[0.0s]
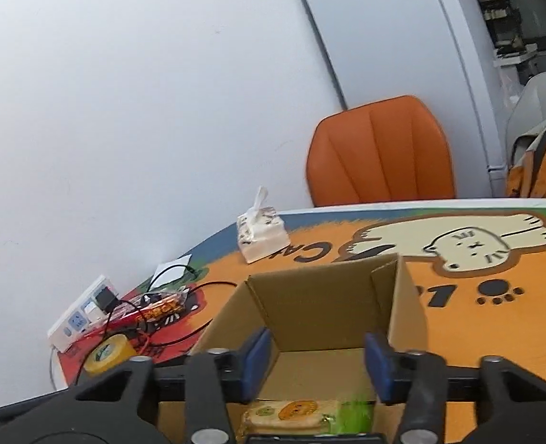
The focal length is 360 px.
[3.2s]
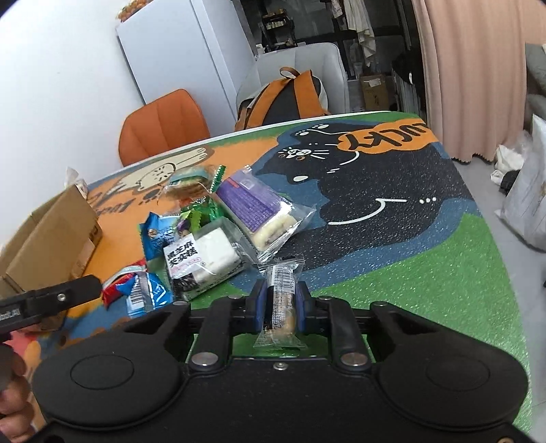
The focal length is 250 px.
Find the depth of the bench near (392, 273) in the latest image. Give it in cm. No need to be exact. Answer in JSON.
{"estimate_cm": 16}

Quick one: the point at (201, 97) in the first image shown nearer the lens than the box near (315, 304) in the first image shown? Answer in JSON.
{"estimate": false}

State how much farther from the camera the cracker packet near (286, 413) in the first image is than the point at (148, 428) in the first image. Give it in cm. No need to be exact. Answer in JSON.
{"estimate_cm": 20}

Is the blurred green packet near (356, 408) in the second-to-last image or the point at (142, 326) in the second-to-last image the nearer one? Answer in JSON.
{"estimate": "blurred green packet near (356, 408) in the second-to-last image"}

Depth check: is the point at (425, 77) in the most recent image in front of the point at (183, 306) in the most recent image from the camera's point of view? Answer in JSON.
{"estimate": false}

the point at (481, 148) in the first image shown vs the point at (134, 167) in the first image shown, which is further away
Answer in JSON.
{"estimate": "point at (481, 148) in the first image shown"}

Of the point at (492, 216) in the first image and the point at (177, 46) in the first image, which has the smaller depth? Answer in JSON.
{"estimate": "point at (492, 216) in the first image"}

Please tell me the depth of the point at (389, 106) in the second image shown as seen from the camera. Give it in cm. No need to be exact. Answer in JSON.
{"estimate_cm": 241}

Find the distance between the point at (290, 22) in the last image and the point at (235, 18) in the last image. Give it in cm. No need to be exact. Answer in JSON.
{"estimate_cm": 176}

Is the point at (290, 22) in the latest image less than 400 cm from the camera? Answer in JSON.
{"estimate": true}

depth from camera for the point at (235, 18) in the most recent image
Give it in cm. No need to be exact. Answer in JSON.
{"estimate_cm": 107}

